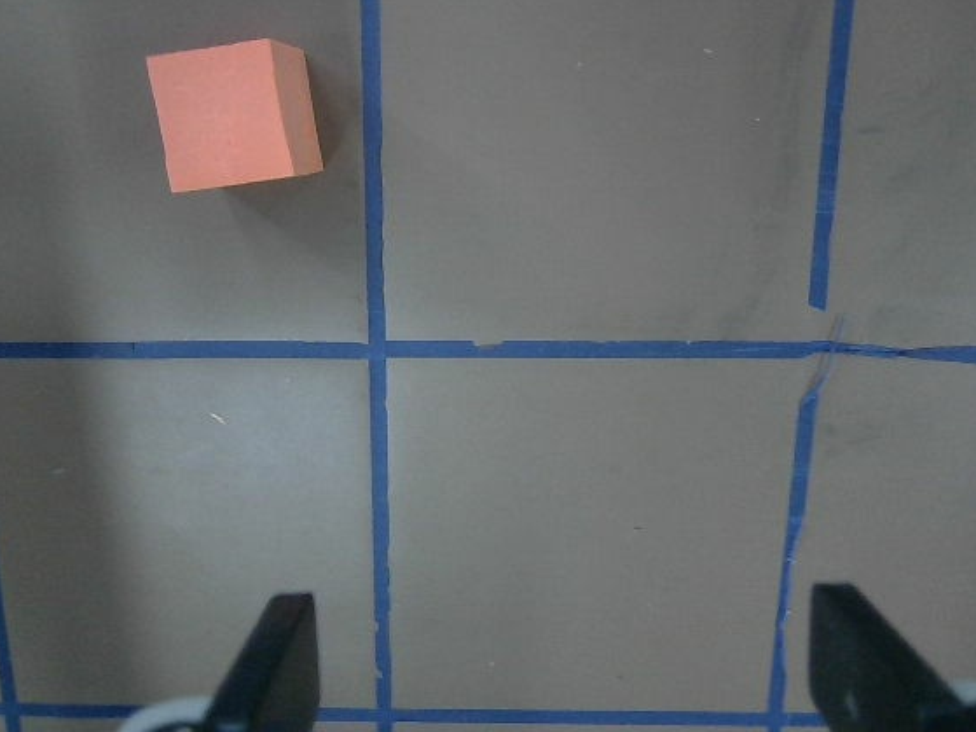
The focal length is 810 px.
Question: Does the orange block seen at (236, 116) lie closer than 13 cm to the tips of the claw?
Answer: Nope.

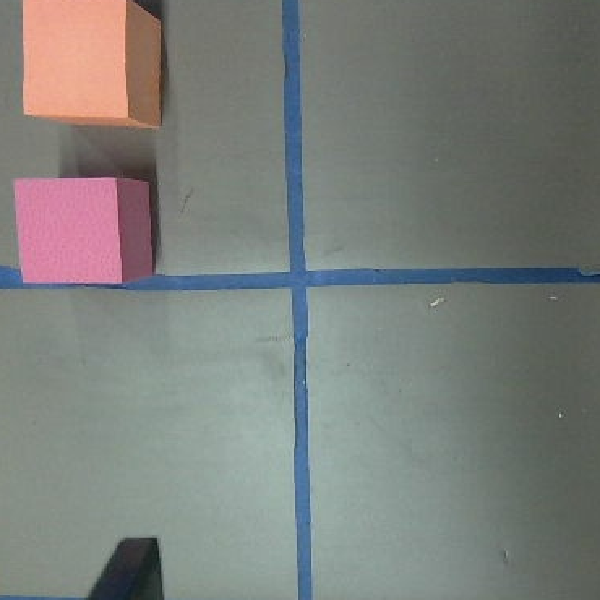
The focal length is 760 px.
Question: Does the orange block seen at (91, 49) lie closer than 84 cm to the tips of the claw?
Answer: Yep.

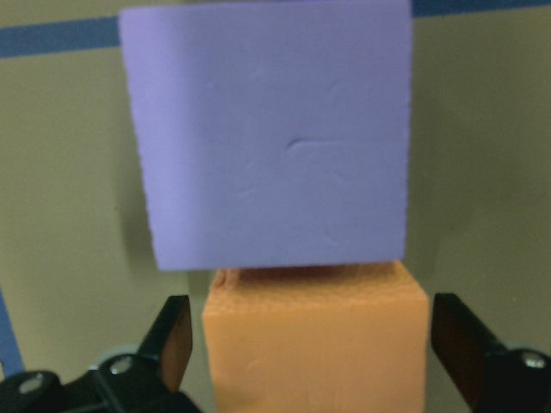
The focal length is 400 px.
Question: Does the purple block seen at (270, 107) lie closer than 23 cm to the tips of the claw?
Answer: Yep.

